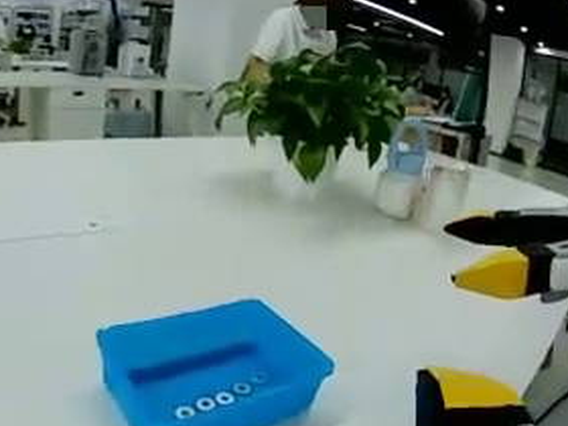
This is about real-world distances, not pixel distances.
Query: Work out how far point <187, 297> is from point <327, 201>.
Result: 19.9 inches.
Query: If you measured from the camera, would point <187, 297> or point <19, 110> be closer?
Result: Point <187, 297>.
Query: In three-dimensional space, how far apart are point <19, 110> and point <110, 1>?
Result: 84.3 inches.
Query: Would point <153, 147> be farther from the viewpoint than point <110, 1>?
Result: No.
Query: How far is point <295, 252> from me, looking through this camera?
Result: 26.4 inches.
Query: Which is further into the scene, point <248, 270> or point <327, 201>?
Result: Point <327, 201>.
